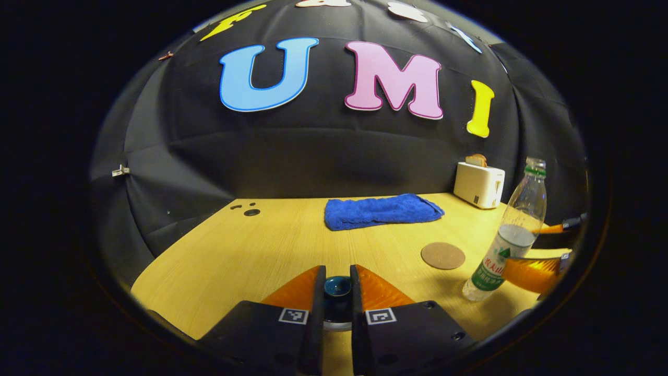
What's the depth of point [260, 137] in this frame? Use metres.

About 0.452m from the camera.

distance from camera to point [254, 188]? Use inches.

It's 21.7in away.

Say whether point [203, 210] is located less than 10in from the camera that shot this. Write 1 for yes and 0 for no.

0

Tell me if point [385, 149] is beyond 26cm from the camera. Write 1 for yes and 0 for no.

1

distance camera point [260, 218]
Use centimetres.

45.2cm, roughly.

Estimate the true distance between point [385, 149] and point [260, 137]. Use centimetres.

39.3cm

